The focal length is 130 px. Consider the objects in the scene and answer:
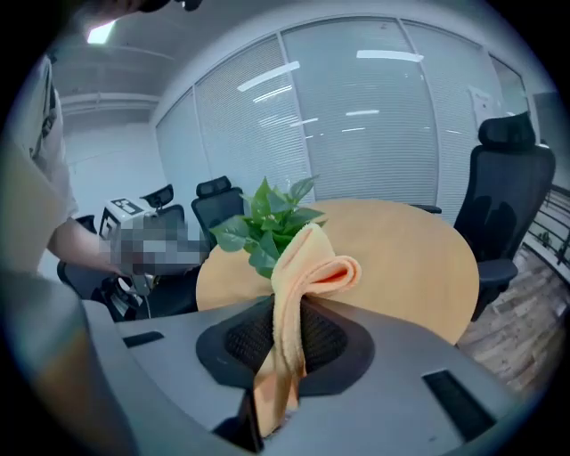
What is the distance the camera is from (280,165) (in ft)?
3.601

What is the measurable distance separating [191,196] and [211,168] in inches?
23.06

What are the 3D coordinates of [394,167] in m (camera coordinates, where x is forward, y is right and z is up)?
(0.823, 0.820, 0.461)

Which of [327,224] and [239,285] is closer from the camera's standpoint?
[239,285]

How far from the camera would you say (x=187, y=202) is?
5.414 ft

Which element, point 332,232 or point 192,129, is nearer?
point 332,232

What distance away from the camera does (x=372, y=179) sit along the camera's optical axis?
3.010 ft

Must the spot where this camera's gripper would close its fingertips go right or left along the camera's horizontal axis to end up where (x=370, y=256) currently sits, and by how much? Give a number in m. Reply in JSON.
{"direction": "right", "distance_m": 0.226}

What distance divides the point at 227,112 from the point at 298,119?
0.730 metres

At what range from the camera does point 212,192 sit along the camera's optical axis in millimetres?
1228

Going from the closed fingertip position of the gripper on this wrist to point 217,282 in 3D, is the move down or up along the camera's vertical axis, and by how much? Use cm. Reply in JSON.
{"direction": "down", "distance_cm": 10.3}

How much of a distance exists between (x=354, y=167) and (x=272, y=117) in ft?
2.579

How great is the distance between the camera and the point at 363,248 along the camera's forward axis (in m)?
0.357

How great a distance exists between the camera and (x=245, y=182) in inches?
49.56

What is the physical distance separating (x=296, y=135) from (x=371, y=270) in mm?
1089

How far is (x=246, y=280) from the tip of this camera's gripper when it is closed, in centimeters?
26.4

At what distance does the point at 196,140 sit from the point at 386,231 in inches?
75.44

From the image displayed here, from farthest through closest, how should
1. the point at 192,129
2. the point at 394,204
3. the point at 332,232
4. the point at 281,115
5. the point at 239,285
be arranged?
the point at 192,129 > the point at 281,115 > the point at 394,204 > the point at 332,232 > the point at 239,285

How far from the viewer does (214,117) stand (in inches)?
41.62

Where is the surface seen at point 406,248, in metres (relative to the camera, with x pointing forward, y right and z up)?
(0.300, 0.332, -0.059)

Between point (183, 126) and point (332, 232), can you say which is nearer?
point (332, 232)

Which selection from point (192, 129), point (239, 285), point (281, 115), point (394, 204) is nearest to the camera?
point (239, 285)

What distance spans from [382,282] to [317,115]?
115.4cm

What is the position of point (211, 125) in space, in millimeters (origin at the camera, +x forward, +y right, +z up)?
(1101, -796, 1080)

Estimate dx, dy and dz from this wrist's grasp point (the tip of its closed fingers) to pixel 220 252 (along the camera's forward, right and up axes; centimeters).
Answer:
(40.6, -26.6, -4.8)

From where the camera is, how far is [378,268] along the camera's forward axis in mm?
274

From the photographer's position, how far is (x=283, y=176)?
1.130m
